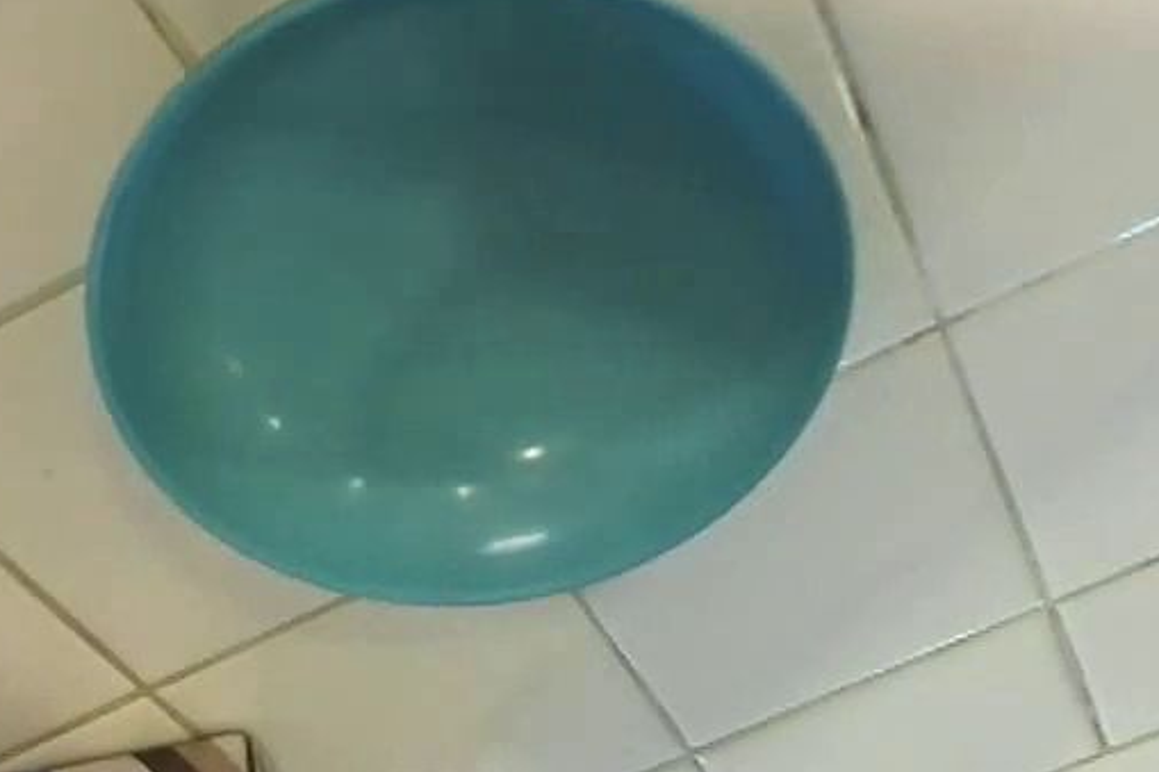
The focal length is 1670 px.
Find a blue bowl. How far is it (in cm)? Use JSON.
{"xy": [467, 258], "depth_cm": 34.1}
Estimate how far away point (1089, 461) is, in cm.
42.9
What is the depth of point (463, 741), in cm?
47.2
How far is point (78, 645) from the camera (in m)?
0.421
